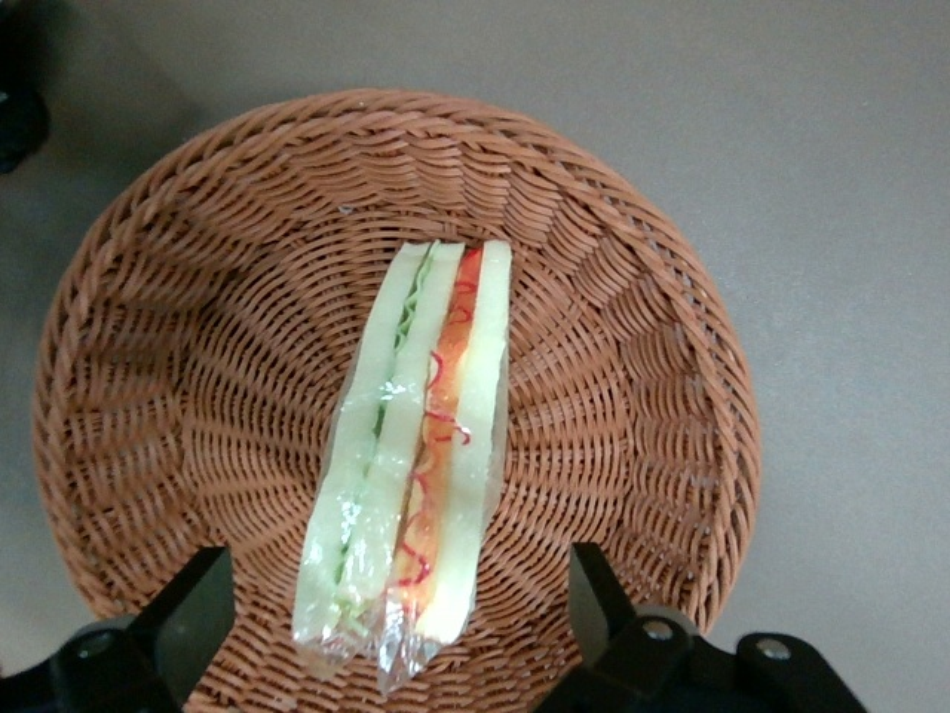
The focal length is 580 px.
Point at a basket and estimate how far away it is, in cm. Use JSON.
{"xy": [215, 296], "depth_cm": 25.8}
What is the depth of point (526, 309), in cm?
24.9
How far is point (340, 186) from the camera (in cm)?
23.3
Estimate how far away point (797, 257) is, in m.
0.253
